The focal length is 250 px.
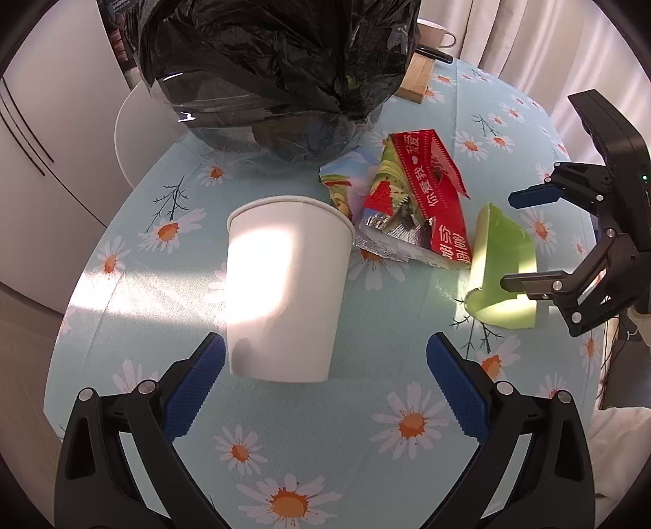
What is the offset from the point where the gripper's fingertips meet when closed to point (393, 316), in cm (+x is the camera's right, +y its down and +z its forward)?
(4.8, 0.1, 3.7)

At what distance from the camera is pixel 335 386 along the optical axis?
14.8 centimetres

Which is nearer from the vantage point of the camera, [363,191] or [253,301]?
[253,301]

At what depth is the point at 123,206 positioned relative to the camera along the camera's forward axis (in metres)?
0.205

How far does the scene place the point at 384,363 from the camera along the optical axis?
154mm

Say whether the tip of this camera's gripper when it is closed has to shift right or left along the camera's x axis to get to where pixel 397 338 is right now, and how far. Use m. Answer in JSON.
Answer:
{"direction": "right", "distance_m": 0.050}

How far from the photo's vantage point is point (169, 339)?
0.510 ft

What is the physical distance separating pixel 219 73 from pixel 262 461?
231mm

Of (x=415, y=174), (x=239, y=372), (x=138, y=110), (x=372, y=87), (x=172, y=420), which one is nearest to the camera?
(x=172, y=420)

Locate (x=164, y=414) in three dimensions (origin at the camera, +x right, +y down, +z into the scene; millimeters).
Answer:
(-50, 47, 56)

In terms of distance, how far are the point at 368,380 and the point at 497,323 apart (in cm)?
11.1

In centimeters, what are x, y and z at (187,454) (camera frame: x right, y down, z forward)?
(-9.9, 13.7, 12.1)

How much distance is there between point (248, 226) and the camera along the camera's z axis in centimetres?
12.9

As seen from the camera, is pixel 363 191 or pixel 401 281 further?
pixel 401 281

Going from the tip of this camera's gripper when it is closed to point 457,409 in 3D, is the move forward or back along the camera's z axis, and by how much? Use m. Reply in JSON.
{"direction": "back", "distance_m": 0.057}

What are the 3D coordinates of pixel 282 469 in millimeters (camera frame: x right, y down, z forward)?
(-28, 135, 123)

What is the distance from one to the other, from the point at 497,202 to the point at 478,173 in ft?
0.131

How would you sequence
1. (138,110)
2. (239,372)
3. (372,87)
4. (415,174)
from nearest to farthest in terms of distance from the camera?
(239,372) < (372,87) < (415,174) < (138,110)

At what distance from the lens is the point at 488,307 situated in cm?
16.4

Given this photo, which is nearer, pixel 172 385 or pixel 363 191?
pixel 172 385

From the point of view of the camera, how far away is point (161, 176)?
0.219m

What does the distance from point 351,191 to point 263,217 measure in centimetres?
5.8

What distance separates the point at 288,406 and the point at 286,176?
185mm

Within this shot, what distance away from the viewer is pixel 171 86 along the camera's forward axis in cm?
10.7

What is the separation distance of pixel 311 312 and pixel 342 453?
0.338 ft

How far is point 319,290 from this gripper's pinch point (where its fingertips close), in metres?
0.025

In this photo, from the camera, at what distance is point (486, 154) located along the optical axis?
0.246 metres
